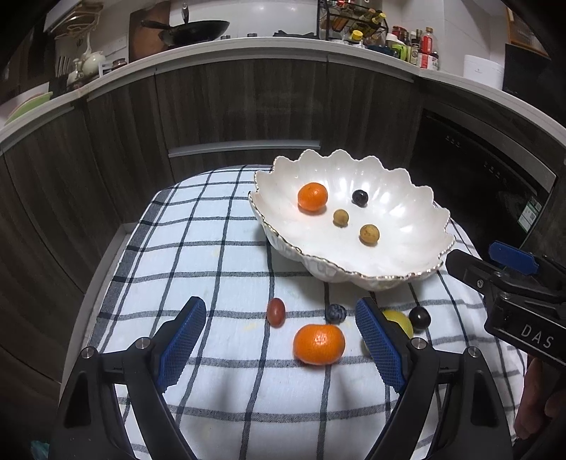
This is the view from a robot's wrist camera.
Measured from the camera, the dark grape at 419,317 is 18.4 cm away.
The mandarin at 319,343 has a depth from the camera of 15.6 cm.
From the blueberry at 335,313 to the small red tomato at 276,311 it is 5.8 cm.
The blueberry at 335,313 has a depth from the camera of 20.1 cm.
